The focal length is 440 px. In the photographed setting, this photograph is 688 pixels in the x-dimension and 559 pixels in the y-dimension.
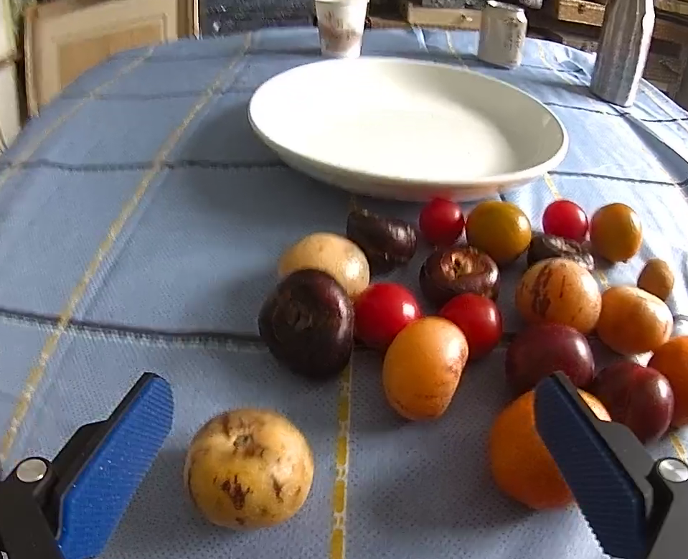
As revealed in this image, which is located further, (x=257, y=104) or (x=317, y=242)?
(x=257, y=104)

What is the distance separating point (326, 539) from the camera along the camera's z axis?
13.8 centimetres

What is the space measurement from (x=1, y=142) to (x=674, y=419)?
1.728m

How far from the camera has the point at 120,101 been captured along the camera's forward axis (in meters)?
0.430

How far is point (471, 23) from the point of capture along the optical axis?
123.3 cm

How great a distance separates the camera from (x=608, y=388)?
149 millimetres

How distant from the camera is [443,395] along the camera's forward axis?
157mm

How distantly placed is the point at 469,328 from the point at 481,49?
51.5 cm

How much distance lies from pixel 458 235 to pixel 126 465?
0.688 ft

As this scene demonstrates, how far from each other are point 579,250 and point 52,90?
1.579 m

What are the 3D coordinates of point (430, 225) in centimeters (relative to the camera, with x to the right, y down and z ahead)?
(4.9, -3.0, 24.7)

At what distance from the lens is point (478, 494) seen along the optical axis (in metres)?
0.149

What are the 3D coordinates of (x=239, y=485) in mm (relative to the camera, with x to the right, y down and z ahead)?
(-30, 60, 116)

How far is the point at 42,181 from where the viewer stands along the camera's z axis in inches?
12.02

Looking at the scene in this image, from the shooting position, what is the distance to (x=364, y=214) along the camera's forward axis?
9.11 inches

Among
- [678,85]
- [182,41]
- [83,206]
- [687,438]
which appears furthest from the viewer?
[678,85]

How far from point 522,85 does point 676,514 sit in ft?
1.804

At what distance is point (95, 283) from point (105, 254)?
2.6 cm

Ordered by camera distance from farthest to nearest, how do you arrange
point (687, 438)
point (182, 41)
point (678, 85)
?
point (678, 85)
point (182, 41)
point (687, 438)

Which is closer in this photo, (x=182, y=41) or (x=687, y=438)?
(x=687, y=438)

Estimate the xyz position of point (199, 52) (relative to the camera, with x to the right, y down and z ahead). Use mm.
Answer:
(-215, -331, 564)

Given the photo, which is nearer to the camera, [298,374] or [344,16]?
[298,374]

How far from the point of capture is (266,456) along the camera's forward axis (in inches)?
4.88
